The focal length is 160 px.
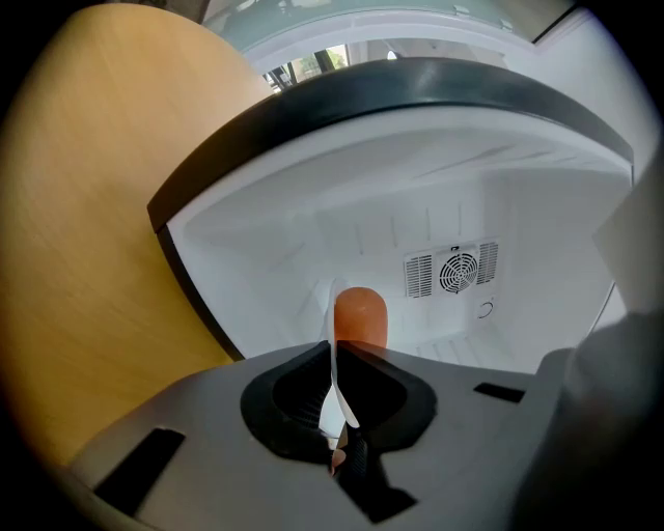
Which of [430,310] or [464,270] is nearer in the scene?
[464,270]

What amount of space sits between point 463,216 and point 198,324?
38.0cm

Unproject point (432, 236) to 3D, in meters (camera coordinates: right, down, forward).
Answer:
(0.170, -0.049, 0.242)

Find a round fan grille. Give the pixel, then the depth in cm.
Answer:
(461, 273), 25.4 cm

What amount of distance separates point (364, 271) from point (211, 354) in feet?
0.840

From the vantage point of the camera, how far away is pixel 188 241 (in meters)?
0.068

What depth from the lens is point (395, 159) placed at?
195 mm

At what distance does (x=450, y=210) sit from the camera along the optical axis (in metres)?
0.217

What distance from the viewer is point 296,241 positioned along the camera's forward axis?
26.6 centimetres

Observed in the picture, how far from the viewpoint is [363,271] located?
289 mm

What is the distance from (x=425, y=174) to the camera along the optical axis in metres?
0.199

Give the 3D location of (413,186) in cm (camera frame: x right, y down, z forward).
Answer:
(12.4, -12.3, 21.2)

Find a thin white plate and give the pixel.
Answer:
[335,406]

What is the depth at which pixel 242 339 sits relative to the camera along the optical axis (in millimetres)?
102

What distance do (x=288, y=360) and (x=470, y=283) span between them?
1.168 ft

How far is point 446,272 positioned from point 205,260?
1.126 feet

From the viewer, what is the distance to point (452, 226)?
0.744ft

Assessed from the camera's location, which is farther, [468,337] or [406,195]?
[468,337]

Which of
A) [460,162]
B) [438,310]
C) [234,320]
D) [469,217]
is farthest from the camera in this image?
[438,310]
